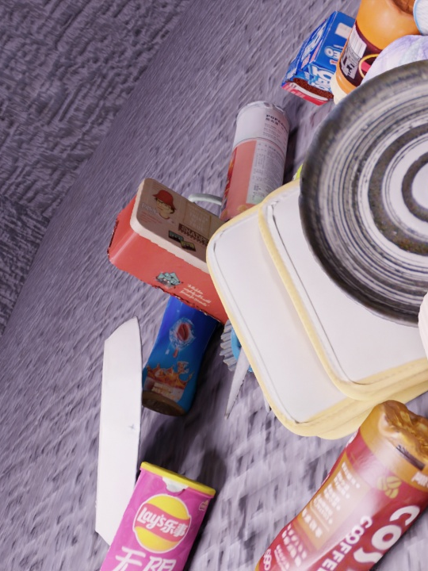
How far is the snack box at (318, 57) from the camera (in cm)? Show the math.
Opposite edges: (339, 11), (305, 99)
Physical size ≈ 10.3 cm
Size in the image = √((339 − 305)² + (99 − 11)²) = 94 px
Focal length ≈ 730 px
Depth = focal length × physical size ÷ size in the image = 730 × 10.3 ÷ 94 = 80.0 cm
